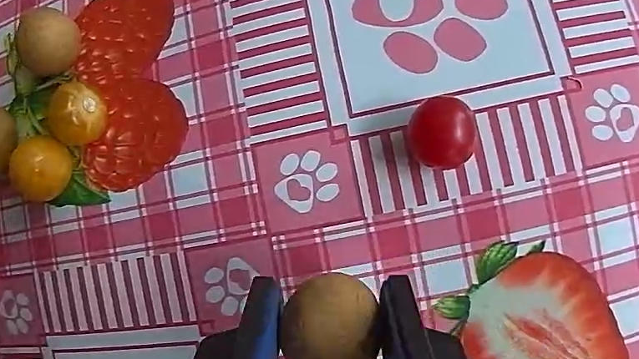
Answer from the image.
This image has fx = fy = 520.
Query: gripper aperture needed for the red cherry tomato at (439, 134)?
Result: about 1.9cm
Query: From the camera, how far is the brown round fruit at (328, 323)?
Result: about 10.6cm
